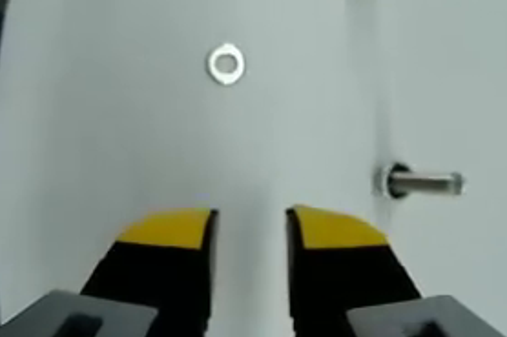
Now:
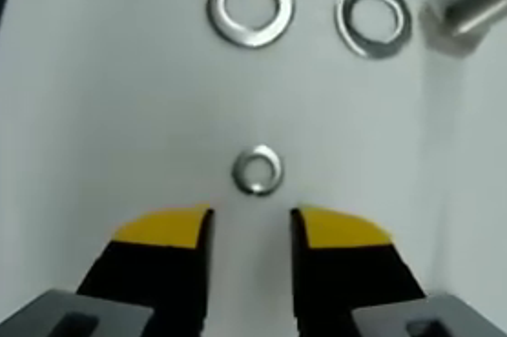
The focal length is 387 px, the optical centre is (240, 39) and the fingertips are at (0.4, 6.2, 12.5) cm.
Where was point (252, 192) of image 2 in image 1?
[224, 90]
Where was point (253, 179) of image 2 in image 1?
[221, 71]
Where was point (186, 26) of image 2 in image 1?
out of view
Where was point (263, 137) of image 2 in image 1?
[225, 41]
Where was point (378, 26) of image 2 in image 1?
out of view
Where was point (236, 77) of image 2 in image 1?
out of view
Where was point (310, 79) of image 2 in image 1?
out of view
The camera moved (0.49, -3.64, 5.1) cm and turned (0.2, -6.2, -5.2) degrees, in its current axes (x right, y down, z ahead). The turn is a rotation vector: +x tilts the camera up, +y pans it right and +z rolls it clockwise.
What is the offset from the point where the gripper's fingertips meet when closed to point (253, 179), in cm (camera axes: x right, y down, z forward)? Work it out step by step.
Same point in image 1: (221, 71)
Lens distortion: small
With the camera's turn undone = (221, 71) rotated by (-0.2, 6.2, 5.2) degrees = (260, 72)
Parallax in y = 72 - 179 = -107 px
Pixels from centre = 72 - 39 = 33 px
Depth = (focal length × move down - pixels from centre × move ahead) / parallax = (387 × (-3.64) - 33 × 5.1) / (-107) = (-1408.68 - 168.3) / (-107) = -1576.98 / (-107) = 14.7 cm
Right of the camera ≈ 0.5 cm
Down from the camera ≈ 5.6 cm
From the fingertips = (right, down, depth) - fingertips = (0.5, 5.6, 14.7) - (0.4, 6.2, 12.5) = (0.1, -0.6, 2.2) cm
Between the fingers? no
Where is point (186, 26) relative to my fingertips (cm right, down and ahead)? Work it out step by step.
Same point in image 1: out of view, so can't triangulate
Depth ≈ 15.5 cm
Right of the camera = (x - centre x) × depth / focal length = (186 - 240) × 15.5 / 387 = -2.2 cm
Down from the camera = (y - centre y) × depth / focal length = (26 - 39) × 15.5 / 387 = -0.5 cm
From the fingertips = (right, down, depth) - fingertips = (-2.2, -0.5, 15.5) - (0.4, 6.2, 12.5) = (-2.6, -6.7, 3.0) cm
Between the fingers? no
